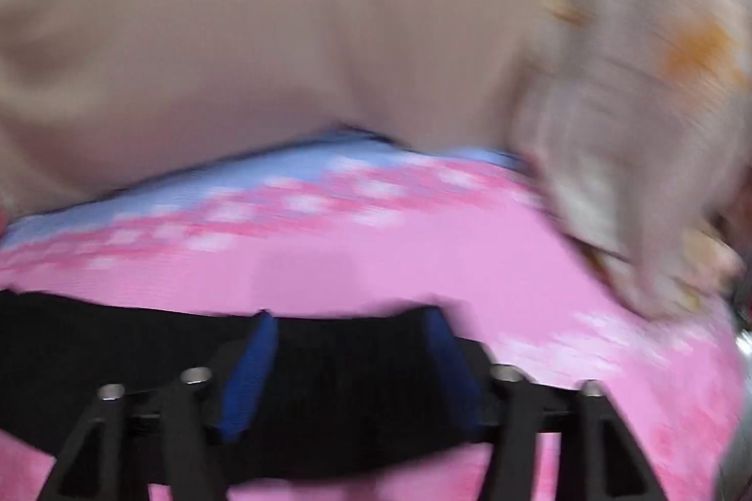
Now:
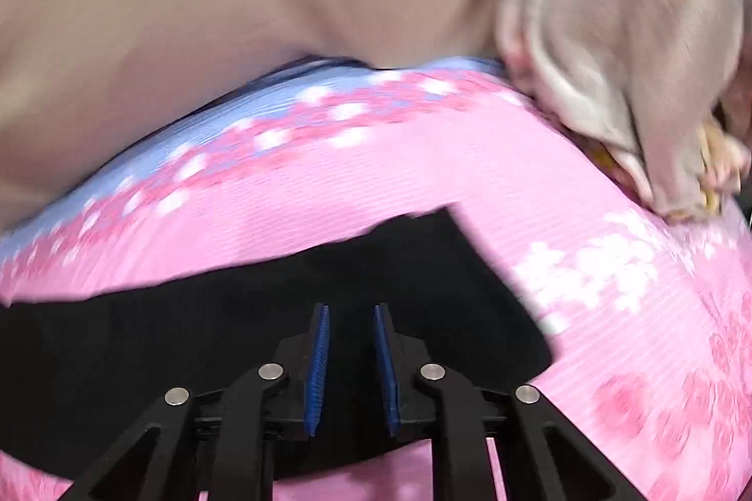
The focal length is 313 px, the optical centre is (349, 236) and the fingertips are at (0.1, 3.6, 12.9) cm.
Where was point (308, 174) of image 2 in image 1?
[333, 244]
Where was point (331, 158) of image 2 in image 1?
[355, 232]
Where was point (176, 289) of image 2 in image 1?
[202, 321]
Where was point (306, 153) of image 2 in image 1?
[333, 223]
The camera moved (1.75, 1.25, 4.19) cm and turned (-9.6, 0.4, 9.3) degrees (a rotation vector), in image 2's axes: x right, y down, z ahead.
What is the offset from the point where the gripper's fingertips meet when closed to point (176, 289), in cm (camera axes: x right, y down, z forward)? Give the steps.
In image 1: (202, 321)
Lens distortion: too large to triangulate
Depth ≈ 20.5 cm
Right of the camera ≈ -12.8 cm
Down from the camera ≈ 3.9 cm
Offset = (right, down, depth) − fingertips = (-12.8, 3.9, 20.5) − (0.1, 3.6, 12.9) = (-12.9, 0.3, 7.6) cm
Would closing now pinch that exact spot? no
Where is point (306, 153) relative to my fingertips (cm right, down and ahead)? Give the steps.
In image 1: (333, 223)
Lens distortion: too large to triangulate
Depth ≈ 28.1 cm
Right of the camera ≈ -3.9 cm
Down from the camera ≈ -7.7 cm
Offset = (right, down, depth) − fingertips = (-3.9, -7.7, 28.1) − (0.1, 3.6, 12.9) = (-4.0, -11.3, 15.2) cm
Would closing now pinch that exact spot? no
